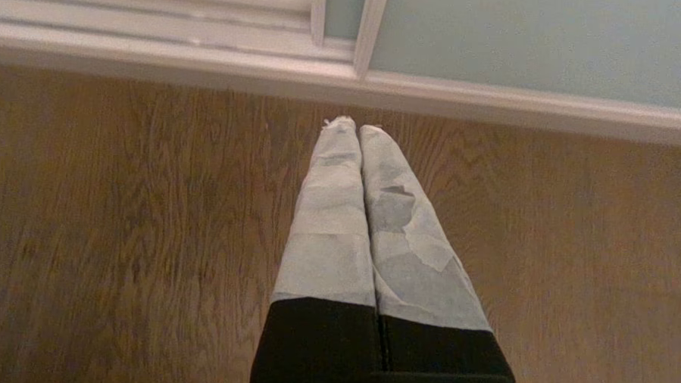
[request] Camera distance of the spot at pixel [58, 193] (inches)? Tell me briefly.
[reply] Roughly 24.8 inches.
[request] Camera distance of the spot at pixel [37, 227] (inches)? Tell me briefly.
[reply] Roughly 24.3 inches.
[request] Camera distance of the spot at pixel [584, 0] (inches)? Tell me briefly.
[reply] Roughly 18.0 inches.
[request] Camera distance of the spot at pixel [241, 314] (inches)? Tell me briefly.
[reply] Roughly 24.4 inches.
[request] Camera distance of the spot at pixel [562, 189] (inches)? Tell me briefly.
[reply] Roughly 27.6 inches.
